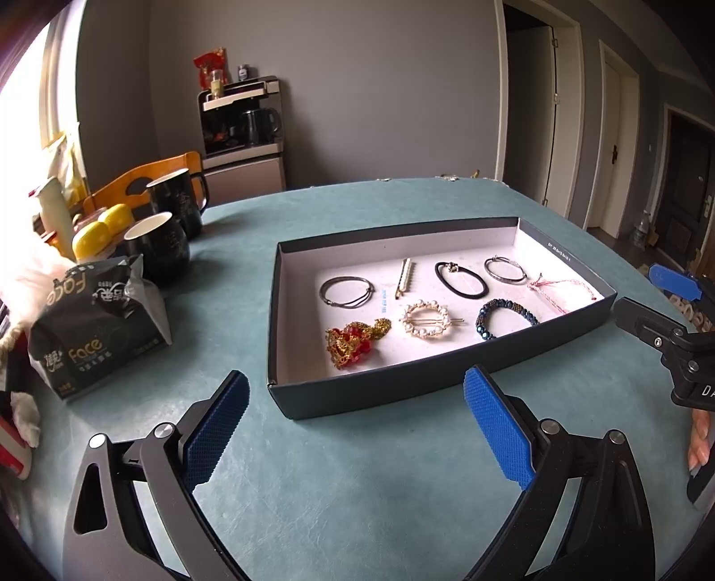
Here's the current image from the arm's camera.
Q: Compare the surface at (178, 303) with the surface at (323, 524): which one is closer to the camera?
A: the surface at (323, 524)
Q: dist the surface at (323, 524) to the surface at (515, 251)? Measure in cm. Round it. Don't use digits.
A: thirty-four centimetres
Q: Work out which of the surface at (404, 153) and the surface at (515, 251) is closer to the camera.
A: the surface at (515, 251)
Q: Who's farther from the camera here, the surface at (367, 270) or the surface at (296, 116)?
A: the surface at (296, 116)
Q: distance from camera to the surface at (492, 101)? Measure in cm. Round it. Don't use digits.
A: one hundred twenty-one centimetres
Q: Let me check the distance from the surface at (492, 101) to the surface at (296, 116). Measure in cm. Round it. Don't use digits.
A: one hundred sixteen centimetres
Q: Between the surface at (178, 303) and the surface at (367, 270), how far is it? Measure in cm. Round it. Don't use digits.
A: twenty-one centimetres
